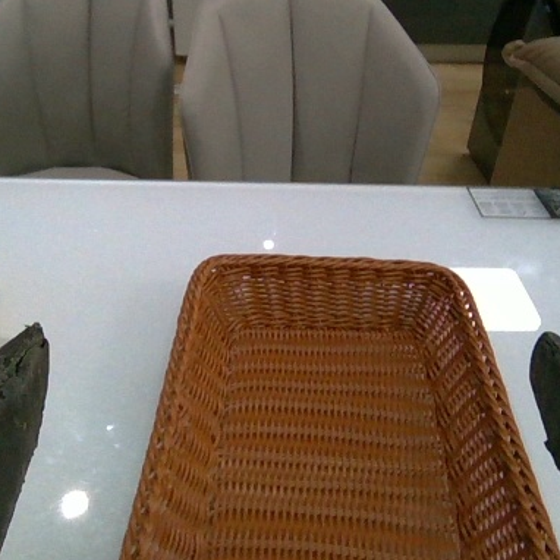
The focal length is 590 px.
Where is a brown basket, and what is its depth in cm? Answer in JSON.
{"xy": [334, 422], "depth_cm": 47.0}
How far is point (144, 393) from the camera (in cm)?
49.5
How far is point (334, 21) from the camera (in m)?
1.015
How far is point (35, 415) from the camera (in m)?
0.093
